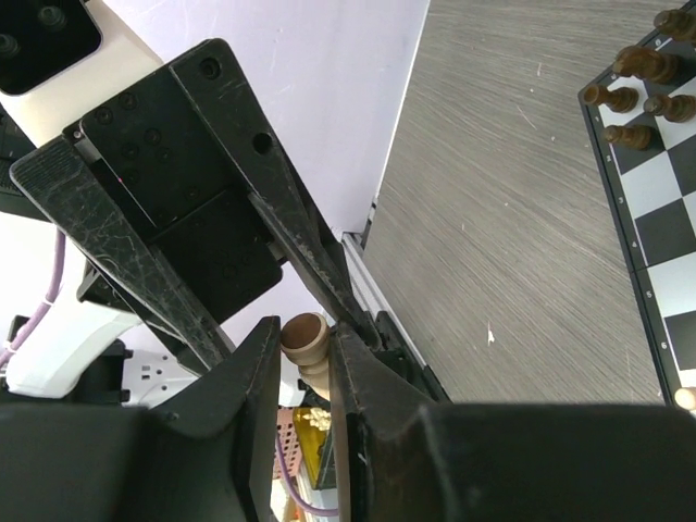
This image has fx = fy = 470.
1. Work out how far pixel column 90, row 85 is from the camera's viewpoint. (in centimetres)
Its depth is about 16.4 centimetres.
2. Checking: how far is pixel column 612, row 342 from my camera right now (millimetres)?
Around 344 millimetres.
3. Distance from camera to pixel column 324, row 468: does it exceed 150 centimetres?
no
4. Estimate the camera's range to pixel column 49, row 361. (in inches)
I'd say 14.6 inches.
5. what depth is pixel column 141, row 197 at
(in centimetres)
It's roughly 17.4 centimetres from the lens.
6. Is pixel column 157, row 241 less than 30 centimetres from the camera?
yes
